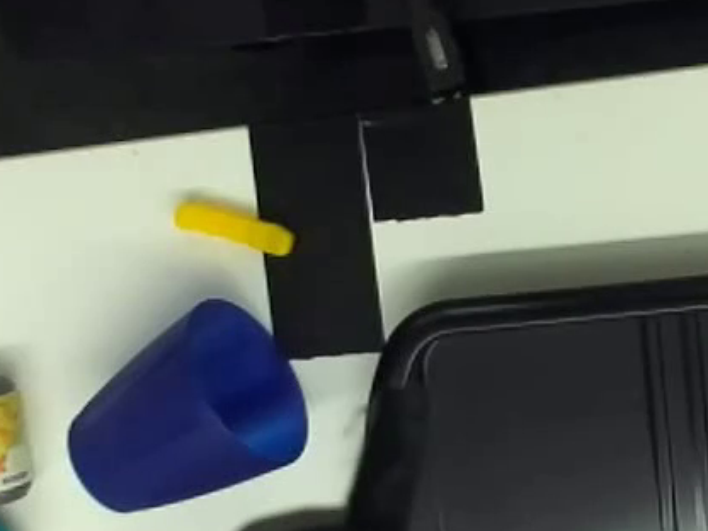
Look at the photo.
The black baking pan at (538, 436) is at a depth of 0.553 m.
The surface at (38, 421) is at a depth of 0.609 m.
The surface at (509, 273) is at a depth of 0.552 m.
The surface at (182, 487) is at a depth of 0.549 m.
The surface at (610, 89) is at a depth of 0.535 m.
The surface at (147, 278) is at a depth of 0.591 m.
